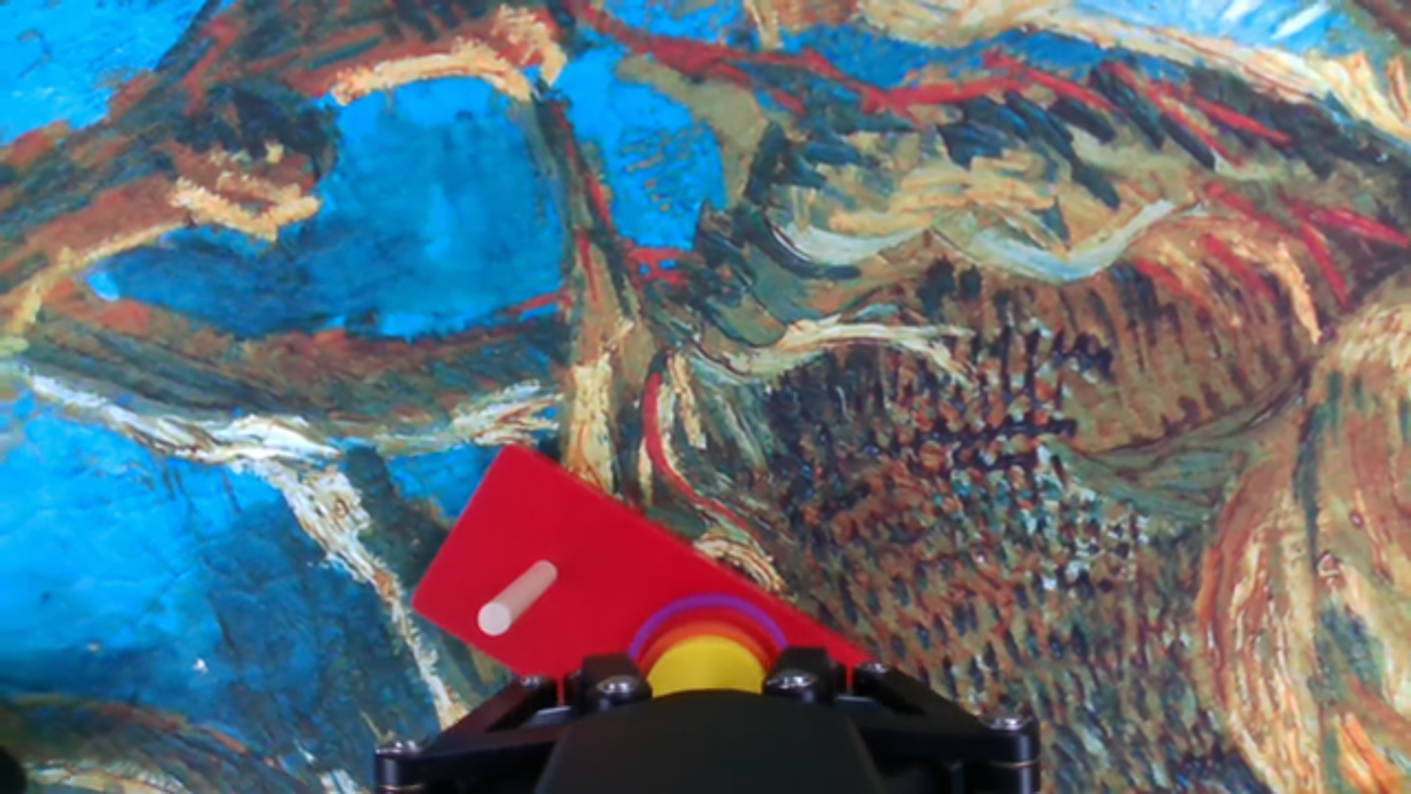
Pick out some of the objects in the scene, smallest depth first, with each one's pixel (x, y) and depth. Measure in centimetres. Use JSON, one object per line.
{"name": "white peg", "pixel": [514, 601], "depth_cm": 27.3}
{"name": "red rectangular board", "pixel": [618, 570], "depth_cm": 30.4}

